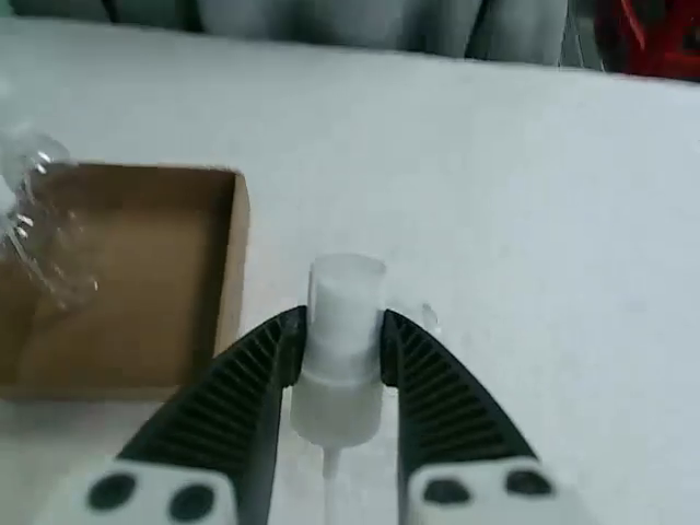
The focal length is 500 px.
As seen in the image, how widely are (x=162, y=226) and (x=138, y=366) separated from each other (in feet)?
0.376

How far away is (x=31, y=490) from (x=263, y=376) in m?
0.298

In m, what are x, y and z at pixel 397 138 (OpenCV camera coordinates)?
(0.050, -0.108, 0.462)

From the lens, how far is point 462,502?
0.073m

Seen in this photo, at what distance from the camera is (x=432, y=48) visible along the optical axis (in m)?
0.529

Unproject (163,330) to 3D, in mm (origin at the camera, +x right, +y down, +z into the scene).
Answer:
(-131, 55, 363)

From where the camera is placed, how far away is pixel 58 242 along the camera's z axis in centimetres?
38.9

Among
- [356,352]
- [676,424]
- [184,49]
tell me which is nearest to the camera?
[356,352]

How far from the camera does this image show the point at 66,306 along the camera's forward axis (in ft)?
1.206

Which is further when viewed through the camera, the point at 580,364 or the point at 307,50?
the point at 307,50

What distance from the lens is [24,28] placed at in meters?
0.508

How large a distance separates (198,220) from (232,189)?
4.5 cm

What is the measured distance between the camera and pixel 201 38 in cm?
51.3

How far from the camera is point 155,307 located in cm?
37.1

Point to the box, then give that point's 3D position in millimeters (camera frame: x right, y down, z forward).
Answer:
(119, 275), at (-171, 15, 382)

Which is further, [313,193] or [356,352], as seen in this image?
[313,193]

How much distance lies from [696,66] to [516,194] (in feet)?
3.321

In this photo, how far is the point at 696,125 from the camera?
19.18 inches
